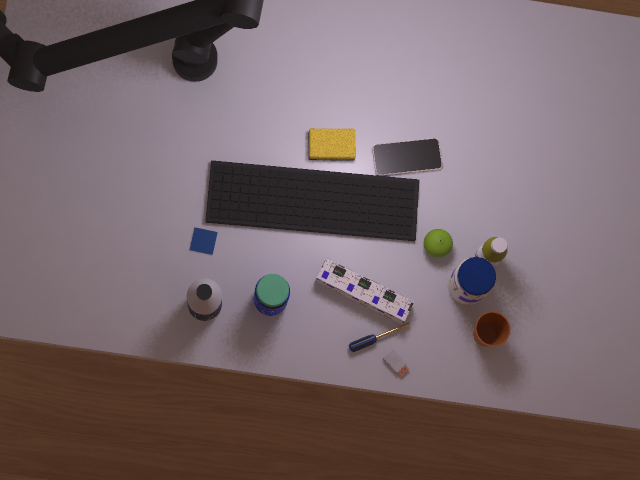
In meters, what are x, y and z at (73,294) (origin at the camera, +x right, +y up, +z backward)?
(-0.497, -0.110, -2.775)

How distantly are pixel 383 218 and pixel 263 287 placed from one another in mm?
315

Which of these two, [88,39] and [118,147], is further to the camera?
[118,147]

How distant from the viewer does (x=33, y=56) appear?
263.0cm

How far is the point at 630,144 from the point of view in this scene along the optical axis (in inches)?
115.24

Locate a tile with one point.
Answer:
[203,241]

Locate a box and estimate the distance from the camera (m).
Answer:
(364, 291), 2.780 m

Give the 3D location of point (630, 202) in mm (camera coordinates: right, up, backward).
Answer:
(654, 79, -2901)

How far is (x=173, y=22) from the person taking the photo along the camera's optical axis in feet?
8.319

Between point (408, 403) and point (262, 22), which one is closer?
point (262, 22)

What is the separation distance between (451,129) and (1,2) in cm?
135.7

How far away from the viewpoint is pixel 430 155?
9.452ft

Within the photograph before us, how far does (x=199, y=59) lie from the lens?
275.9 cm

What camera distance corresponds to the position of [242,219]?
2.815 m

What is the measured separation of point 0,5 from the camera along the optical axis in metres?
3.585

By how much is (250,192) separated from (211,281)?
9.54 inches

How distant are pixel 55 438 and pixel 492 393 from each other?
1.165 meters

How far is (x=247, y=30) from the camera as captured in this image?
2.916 metres
